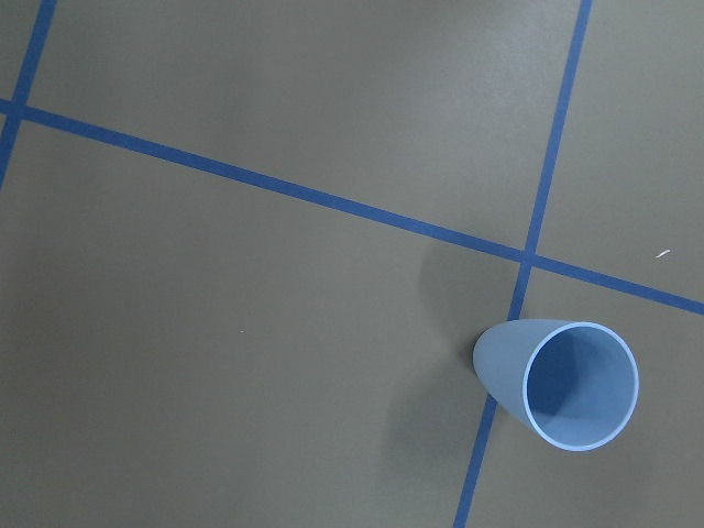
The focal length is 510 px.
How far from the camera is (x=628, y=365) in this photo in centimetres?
32.2

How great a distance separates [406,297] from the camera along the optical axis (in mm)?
404

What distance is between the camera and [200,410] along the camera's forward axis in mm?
379

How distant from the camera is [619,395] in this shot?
33.1 cm

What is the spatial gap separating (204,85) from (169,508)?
1.029 ft

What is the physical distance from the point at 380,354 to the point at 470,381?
7.8 centimetres

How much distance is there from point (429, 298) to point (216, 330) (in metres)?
0.17

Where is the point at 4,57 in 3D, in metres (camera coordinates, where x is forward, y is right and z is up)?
(0.358, -0.245, 0.148)

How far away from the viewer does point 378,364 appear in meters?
0.40

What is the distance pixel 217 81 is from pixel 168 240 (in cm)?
12.3

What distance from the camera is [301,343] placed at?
391 mm

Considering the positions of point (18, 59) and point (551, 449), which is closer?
point (18, 59)

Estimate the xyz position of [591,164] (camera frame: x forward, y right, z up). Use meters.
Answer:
(0.431, 0.201, 0.086)

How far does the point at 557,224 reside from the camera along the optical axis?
42.6 cm

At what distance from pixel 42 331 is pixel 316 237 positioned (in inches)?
8.12

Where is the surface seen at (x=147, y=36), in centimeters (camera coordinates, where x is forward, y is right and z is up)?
(37.3, -15.0, 16.8)

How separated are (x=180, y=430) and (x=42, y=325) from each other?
12.3 cm

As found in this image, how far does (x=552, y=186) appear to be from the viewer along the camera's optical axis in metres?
0.42

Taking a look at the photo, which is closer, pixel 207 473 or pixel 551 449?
pixel 207 473

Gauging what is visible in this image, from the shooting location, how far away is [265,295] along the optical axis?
38.7 cm
